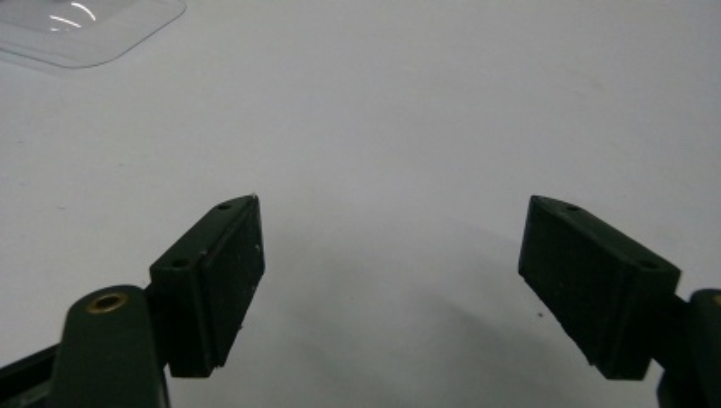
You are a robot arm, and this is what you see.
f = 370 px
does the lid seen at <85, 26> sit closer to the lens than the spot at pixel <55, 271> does No
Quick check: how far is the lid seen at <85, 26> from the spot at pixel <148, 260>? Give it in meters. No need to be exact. The estimated distance from the spot at pixel <148, 260> to the lid seen at <85, 26> is 0.20 m.
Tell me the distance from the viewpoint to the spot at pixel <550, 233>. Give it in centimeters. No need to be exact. The spot at pixel <550, 233> sits 9 cm from the camera.
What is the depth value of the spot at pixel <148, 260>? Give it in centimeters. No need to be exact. From the lens, the spot at pixel <148, 260> is about 14 cm away.
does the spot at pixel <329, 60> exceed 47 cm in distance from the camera No
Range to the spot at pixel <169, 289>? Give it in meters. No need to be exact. The z-distance from the camera to the spot at pixel <169, 289> is 0.06 m.
